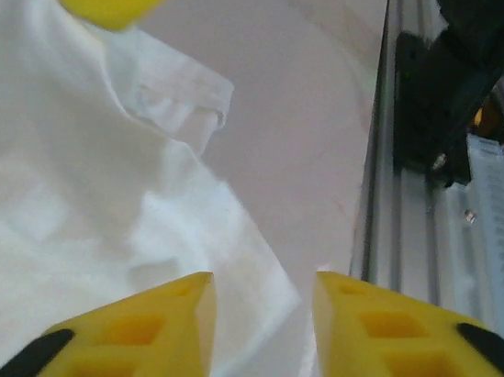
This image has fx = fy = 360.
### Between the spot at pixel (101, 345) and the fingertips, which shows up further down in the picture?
the spot at pixel (101, 345)

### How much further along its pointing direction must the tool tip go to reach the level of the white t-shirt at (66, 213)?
0.104 metres

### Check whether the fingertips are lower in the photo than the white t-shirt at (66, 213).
yes

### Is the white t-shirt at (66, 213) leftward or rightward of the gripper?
left

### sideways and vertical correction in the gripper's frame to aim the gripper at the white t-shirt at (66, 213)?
0.115 metres to the left, then 0.049 metres down

